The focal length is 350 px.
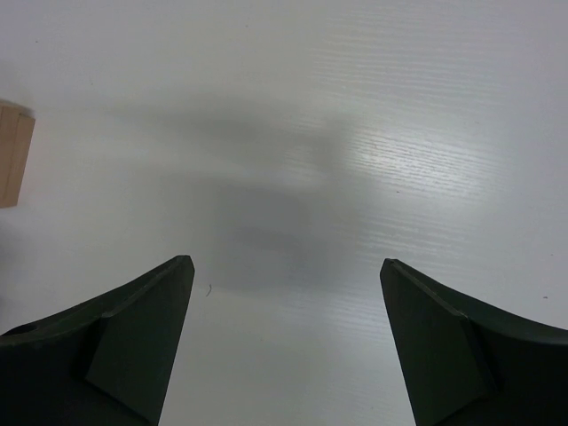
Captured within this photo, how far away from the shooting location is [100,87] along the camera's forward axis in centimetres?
25.6

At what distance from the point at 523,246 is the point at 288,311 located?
0.572 ft

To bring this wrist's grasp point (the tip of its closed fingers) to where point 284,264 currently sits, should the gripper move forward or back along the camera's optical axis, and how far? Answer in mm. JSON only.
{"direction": "forward", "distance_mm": 115}

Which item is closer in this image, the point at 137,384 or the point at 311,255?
the point at 137,384

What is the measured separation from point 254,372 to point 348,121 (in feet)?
0.685

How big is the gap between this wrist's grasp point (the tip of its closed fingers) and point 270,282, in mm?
123

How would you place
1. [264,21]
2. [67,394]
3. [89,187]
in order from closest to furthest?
[67,394], [264,21], [89,187]

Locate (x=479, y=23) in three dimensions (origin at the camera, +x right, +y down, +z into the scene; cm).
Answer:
(12.1, -12.4, 22.1)

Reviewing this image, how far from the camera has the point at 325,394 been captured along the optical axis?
0.279m

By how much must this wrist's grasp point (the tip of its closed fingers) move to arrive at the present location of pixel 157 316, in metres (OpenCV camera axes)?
(-0.040, 0.010, -0.037)

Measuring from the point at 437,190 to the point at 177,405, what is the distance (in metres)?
0.274

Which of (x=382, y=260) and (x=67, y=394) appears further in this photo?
(x=382, y=260)

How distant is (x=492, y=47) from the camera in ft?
0.729

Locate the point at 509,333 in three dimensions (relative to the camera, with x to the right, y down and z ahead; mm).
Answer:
(44, 23, 69)

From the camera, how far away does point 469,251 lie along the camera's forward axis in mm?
246

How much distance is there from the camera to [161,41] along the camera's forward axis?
24.5 centimetres

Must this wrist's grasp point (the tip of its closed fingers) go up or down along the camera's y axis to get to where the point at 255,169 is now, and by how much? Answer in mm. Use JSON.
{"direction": "up", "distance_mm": 56}

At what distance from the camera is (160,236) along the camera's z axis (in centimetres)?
27.1

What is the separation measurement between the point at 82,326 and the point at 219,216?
7.44 inches

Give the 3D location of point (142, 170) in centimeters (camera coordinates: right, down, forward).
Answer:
(-11.2, -3.5, 26.4)

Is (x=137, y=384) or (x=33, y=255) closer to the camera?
(x=137, y=384)

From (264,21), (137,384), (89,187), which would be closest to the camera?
(137,384)

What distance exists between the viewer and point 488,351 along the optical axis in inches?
2.71

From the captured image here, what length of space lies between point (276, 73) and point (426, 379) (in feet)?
0.683

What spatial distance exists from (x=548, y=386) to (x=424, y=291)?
0.048m

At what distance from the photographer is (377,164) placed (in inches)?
9.58

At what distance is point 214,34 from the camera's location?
0.788 feet
